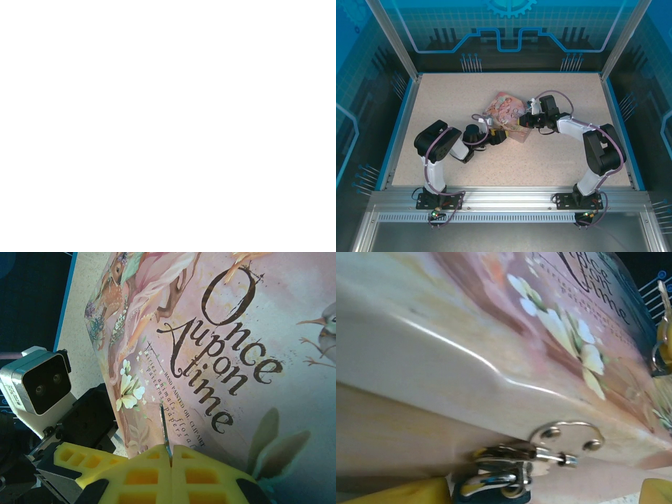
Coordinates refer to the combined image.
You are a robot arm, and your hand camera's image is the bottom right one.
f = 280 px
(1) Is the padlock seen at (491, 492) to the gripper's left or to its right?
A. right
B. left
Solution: B
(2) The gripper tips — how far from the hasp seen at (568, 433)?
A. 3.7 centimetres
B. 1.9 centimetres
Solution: A
